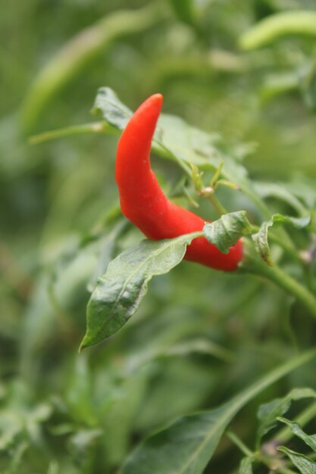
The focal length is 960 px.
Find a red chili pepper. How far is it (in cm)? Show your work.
Pixel: (153, 197)
Opposite edges: (123, 132), (215, 268)
Size in pixels = √((215 − 123)² + (268 − 132)²) = 164 px
Actual size ≈ 4.1 cm
Distance from the camera = focal length × actual size ÷ size in pixels = 960 × 4.1 ÷ 164 = 24.0 cm
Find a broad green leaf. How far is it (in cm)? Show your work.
Pixel: (129, 284)
Opposite edges: (80, 346), (188, 234)
Size in pixels = √((188 − 80)² + (346 − 234)²) = 156 px
Actual size ≈ 3.8 cm
Distance from the camera = focal length × actual size ÷ size in pixels = 960 × 3.8 ÷ 156 = 23.4 cm
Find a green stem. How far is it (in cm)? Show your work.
Pixel: (73, 132)
Opposite edges: (29, 138), (117, 129)
Size in pixels = √((117 − 29)² + (138 − 129)²) = 88 px
Actual size ≈ 2.6 cm
Distance from the camera = focal length × actual size ÷ size in pixels = 960 × 2.6 ÷ 88 = 28.4 cm
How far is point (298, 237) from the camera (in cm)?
30.4
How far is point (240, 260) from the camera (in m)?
0.260
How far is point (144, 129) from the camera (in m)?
0.230
